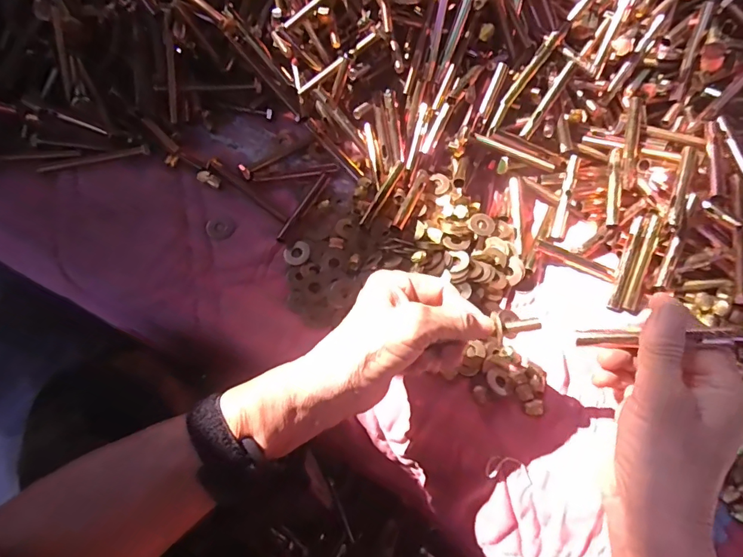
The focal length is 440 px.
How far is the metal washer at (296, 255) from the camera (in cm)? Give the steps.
Edge pixels: (283, 253), (310, 253)
True size ≈ 2.5 cm
Size in the image = 310 - 283 = 27 px
Depth = focal length * true size / size in the image = 440 * 2.5 / 27 = 40.7 cm
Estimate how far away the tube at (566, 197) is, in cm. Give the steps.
Edge pixels: (575, 154), (556, 240)
True size ≈ 8.6 cm
Size in the image = sqrt((575 - 556)^2 + (240 - 154)^2) = 88 px
Depth = focal length * true size / size in the image = 440 * 8.6 / 88 = 43.0 cm
